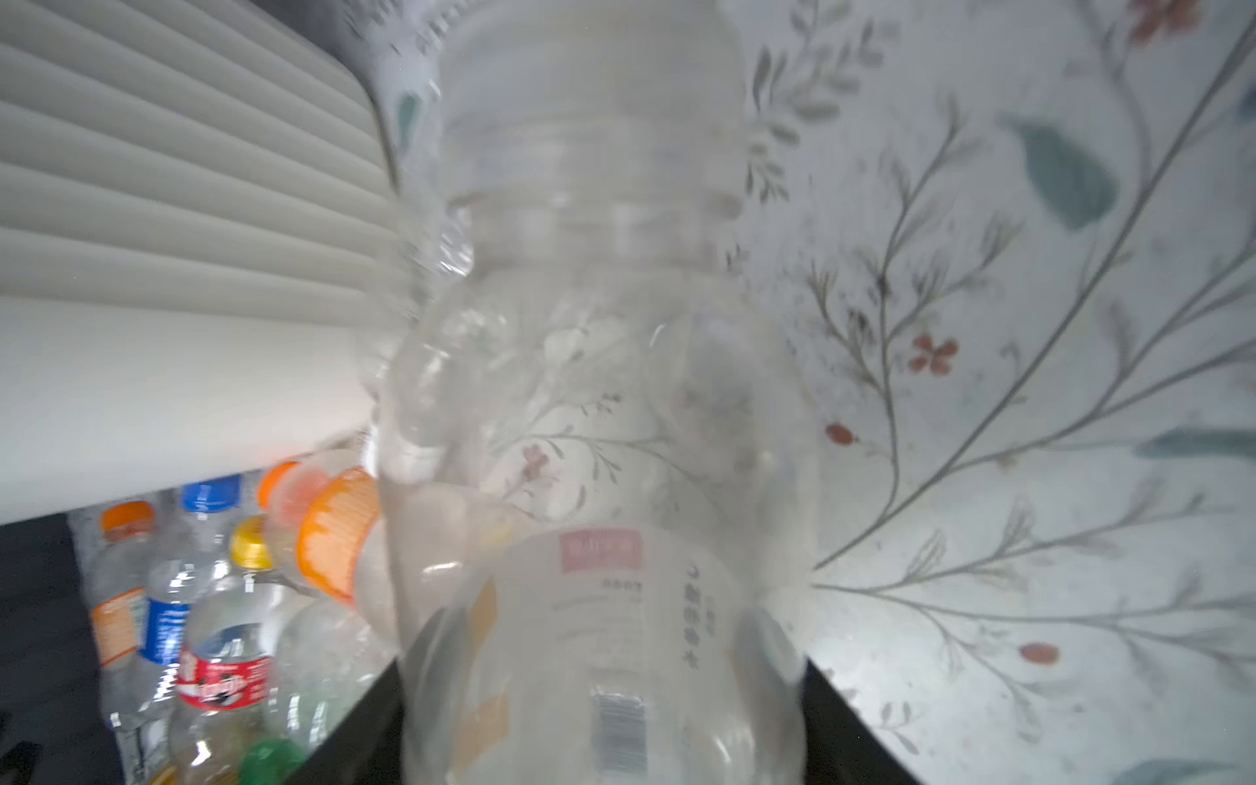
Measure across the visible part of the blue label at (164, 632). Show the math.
Physical span: about 4.1 cm
Edge pixels: (159, 664), (169, 604)
Span in pixels = sqrt((169 - 159)^2 + (664 - 604)^2) = 61 px
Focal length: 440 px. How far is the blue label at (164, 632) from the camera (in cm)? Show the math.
Depth = focal length * physical span / span in pixels = 440 * 4.1 / 61 = 29.6 cm
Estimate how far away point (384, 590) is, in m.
0.17
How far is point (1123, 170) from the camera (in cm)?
10.8
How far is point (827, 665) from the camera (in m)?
0.14
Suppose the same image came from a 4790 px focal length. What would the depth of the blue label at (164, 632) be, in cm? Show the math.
Depth = focal length * physical span / span in pixels = 4790 * 4.1 / 61 = 322.0 cm
